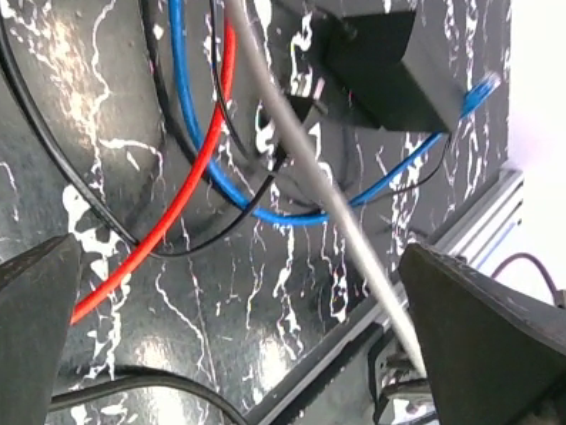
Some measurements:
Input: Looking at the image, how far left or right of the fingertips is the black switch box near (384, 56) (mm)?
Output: right: 84
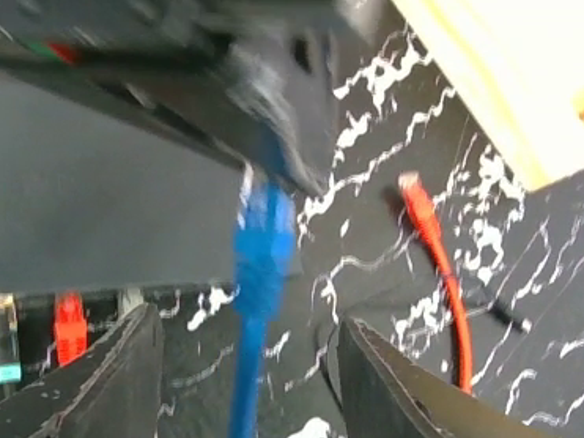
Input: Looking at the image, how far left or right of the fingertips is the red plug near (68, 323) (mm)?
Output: left: 78
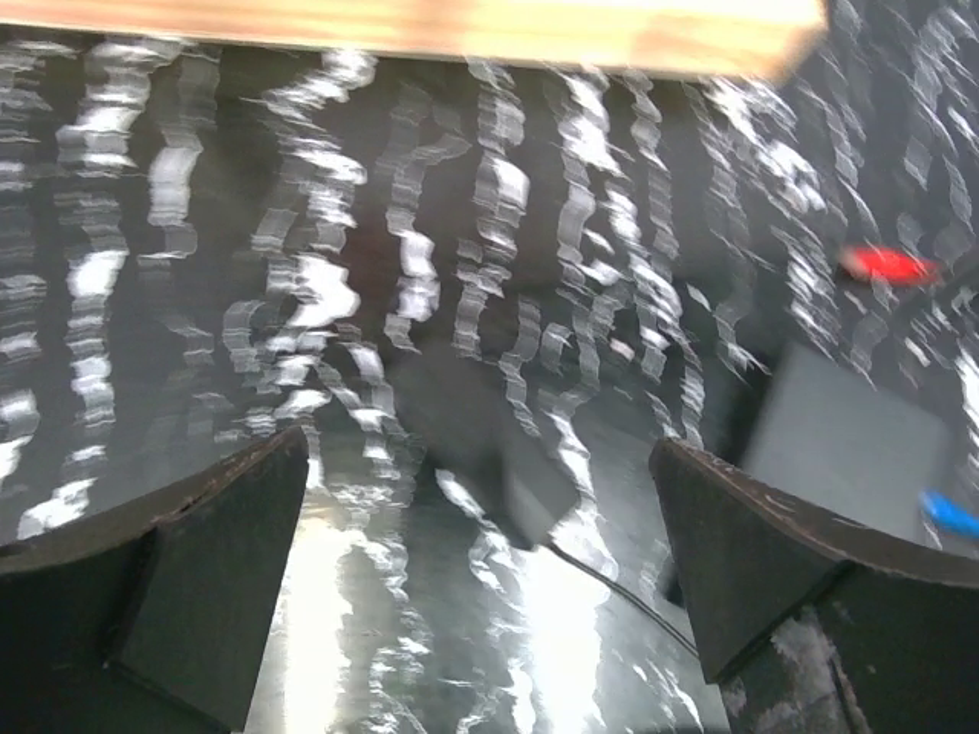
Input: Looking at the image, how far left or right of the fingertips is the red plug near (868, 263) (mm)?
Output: right: 238
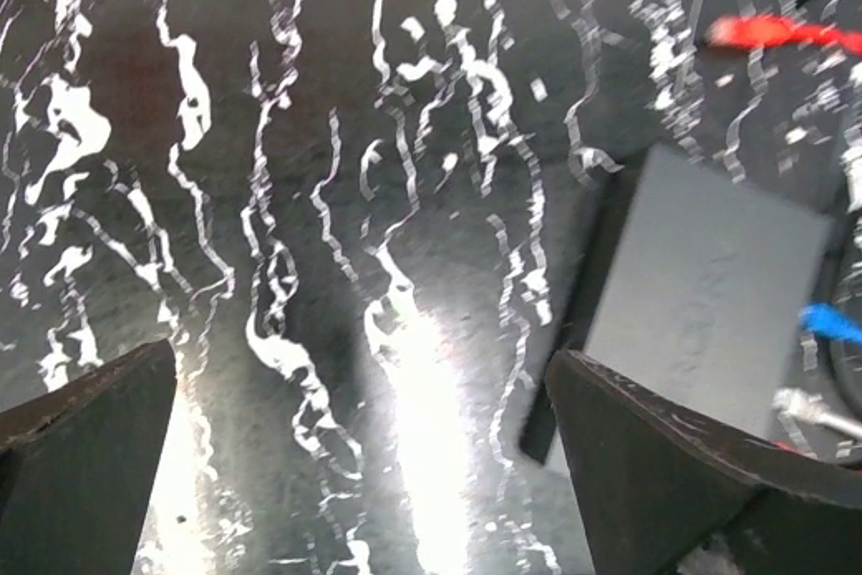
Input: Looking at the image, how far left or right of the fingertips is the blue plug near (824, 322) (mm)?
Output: right: 229
